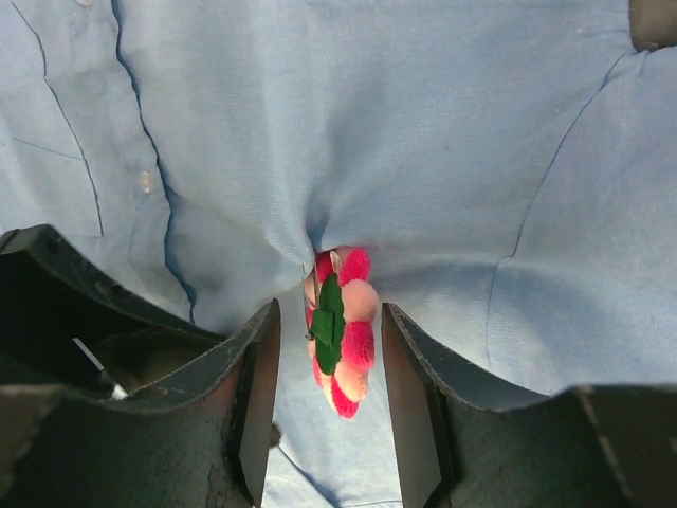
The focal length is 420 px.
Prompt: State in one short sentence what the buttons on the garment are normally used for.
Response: They are used to fasten the front of the garment closed.

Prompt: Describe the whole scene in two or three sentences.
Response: A light blue button-up garment fills most of the view, with a fuzzy pink and peach ornament with a green backing attached to its fabric. Two dark gripper fingers reach in from the bottom of the photo, one on either side of the ornament.

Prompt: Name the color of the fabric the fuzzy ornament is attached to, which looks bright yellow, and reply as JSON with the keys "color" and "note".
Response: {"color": "light blue", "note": "The fabric is light blue, not bright yellow."}

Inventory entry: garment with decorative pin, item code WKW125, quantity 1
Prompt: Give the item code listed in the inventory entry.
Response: WKW125

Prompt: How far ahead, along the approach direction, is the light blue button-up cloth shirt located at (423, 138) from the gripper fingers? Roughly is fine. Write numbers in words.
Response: two inches

